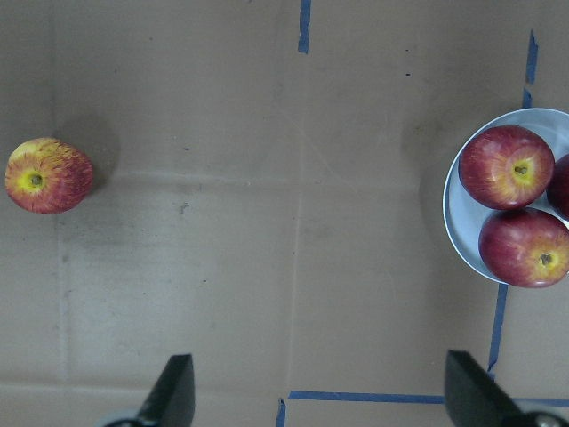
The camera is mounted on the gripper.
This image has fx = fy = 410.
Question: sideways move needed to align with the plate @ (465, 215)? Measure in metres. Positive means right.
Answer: 0.171

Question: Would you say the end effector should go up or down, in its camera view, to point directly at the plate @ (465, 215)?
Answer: up

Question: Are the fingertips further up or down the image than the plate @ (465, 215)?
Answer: down

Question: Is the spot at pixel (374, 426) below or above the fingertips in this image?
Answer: below

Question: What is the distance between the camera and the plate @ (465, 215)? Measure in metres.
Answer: 0.428

